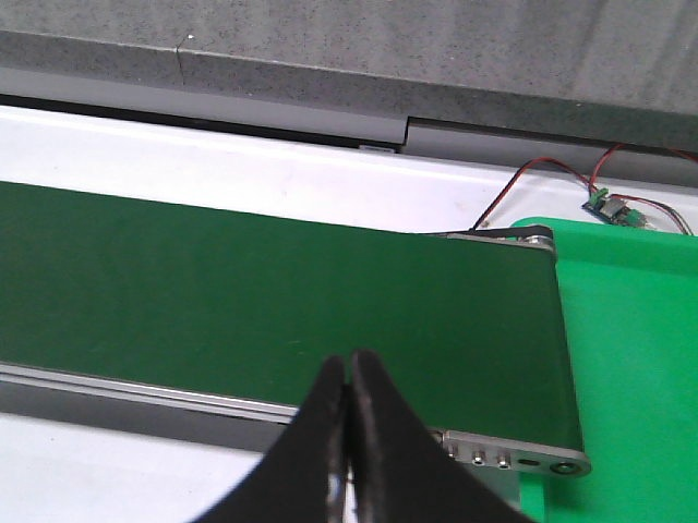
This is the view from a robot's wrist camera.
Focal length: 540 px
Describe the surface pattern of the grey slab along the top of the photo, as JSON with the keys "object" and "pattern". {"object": "grey slab", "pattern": "speckled"}
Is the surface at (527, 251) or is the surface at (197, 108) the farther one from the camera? the surface at (197, 108)
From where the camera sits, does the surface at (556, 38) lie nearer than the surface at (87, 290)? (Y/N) N
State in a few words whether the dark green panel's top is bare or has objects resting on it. Mostly bare
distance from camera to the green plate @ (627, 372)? 40.5 centimetres
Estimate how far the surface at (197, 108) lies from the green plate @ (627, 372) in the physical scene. 47.2 centimetres
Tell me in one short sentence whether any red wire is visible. Yes, red wire is visible.
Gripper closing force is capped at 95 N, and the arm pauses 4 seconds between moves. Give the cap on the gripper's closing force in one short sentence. The gripper's closing force is capped at 95 N.
